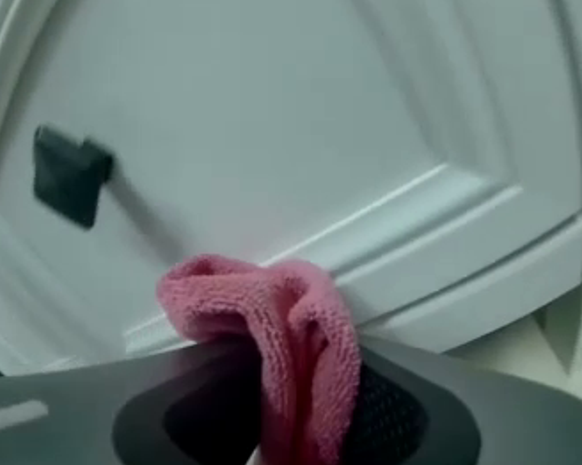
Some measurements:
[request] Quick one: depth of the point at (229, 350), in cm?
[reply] 8.5
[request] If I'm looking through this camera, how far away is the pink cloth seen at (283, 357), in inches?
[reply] 3.2
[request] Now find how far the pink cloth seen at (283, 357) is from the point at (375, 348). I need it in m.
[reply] 0.031
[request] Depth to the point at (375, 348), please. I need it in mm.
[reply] 85
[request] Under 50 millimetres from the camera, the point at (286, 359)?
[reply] No.
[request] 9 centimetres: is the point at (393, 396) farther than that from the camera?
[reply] No.
